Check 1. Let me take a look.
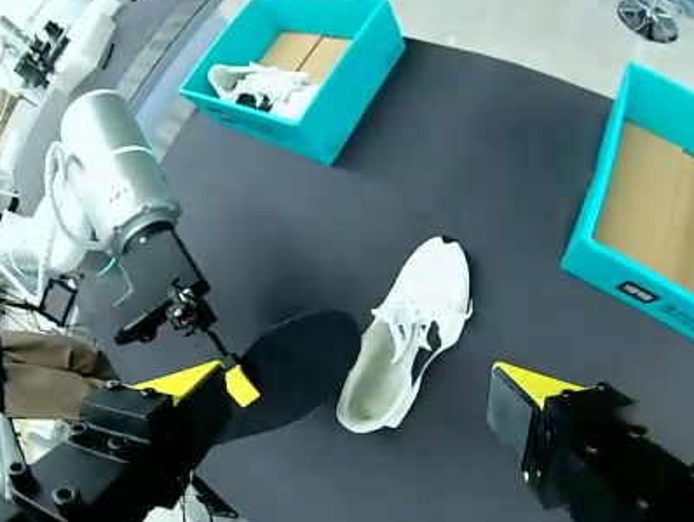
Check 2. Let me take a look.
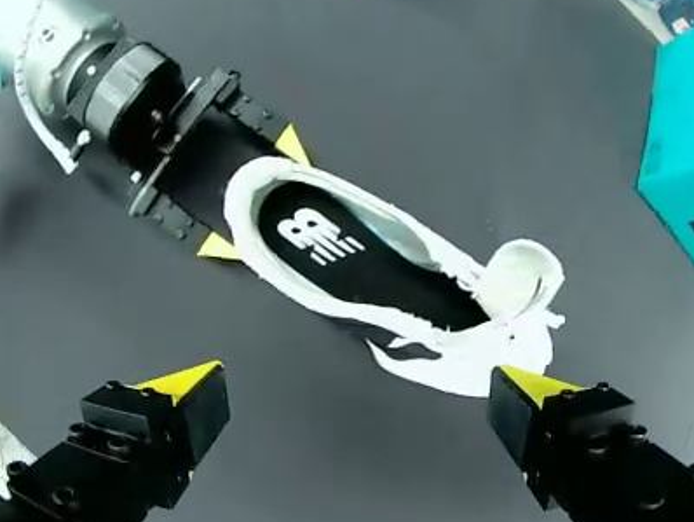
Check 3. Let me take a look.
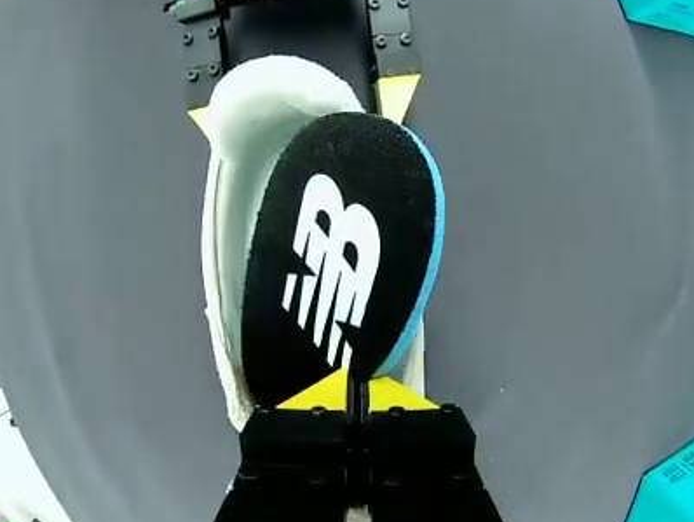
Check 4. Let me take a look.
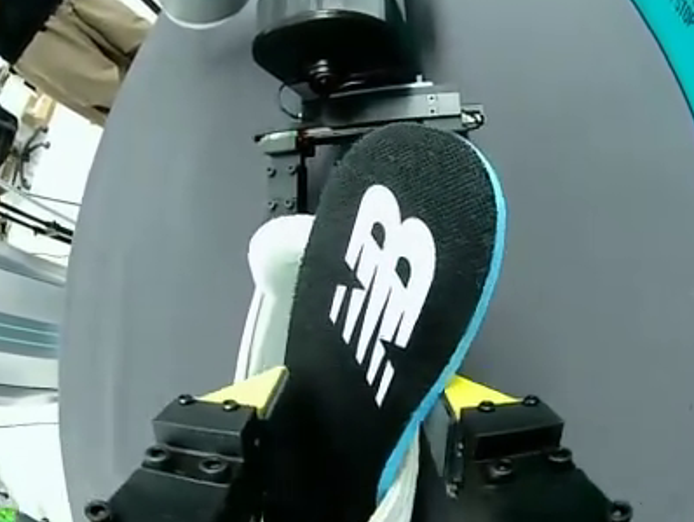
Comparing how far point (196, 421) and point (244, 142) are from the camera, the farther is point (244, 142).
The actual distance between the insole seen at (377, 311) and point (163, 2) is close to 13 inches.
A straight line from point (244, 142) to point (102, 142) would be 11 inches long.
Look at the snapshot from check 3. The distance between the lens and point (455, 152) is 8 inches.
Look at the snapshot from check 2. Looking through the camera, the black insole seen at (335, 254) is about 11 inches away.
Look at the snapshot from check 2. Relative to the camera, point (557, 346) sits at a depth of 13 inches.
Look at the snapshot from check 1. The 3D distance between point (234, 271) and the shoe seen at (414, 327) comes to 15 inches.
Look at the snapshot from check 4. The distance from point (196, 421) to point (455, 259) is 3 inches.
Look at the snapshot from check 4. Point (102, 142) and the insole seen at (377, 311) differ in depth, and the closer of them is the insole seen at (377, 311).
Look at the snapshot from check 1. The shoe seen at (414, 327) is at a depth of 17 inches.
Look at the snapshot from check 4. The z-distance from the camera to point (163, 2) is 10 inches.
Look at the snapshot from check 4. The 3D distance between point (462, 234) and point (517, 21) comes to 11 inches.
